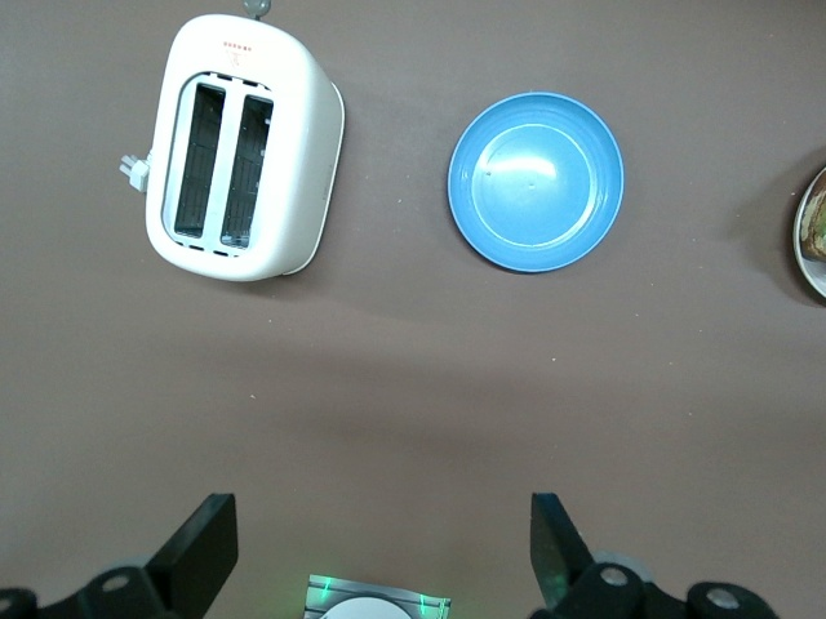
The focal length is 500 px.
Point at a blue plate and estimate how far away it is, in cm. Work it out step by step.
Pixel: (534, 177)
Edges: (535, 93), (535, 271)
Size in pixels = 271 - 93 = 178 px
Real size: about 19.7 cm
Distance from the camera = focal length * real size / size in pixels = 500 * 19.7 / 178 = 55.3 cm
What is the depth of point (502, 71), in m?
0.564
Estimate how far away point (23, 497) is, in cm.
65.6
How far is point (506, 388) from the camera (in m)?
0.627
